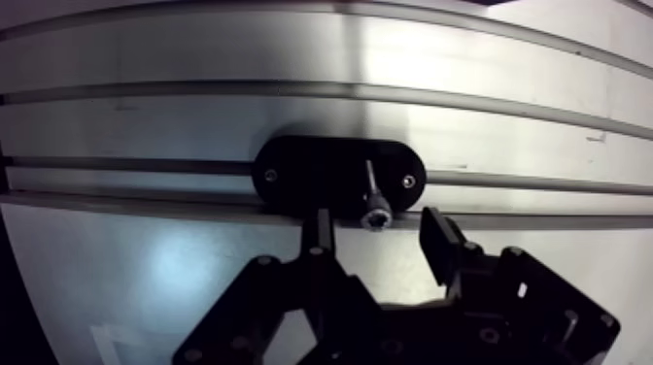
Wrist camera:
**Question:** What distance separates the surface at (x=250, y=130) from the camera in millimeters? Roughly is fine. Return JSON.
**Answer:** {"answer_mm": 220}

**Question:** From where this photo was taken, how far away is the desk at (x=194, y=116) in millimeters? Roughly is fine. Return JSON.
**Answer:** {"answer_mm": 217}

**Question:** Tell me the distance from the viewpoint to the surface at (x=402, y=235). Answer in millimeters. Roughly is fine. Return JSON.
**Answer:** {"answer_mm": 232}

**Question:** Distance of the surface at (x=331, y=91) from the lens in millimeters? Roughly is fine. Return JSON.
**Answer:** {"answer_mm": 214}

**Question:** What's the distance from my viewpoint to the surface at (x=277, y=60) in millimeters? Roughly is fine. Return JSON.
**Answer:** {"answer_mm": 205}

